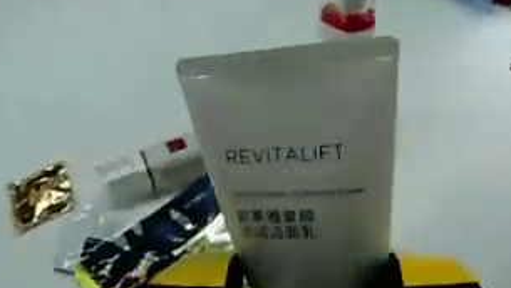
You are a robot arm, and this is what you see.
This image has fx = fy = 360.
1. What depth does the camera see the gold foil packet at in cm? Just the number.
24.4
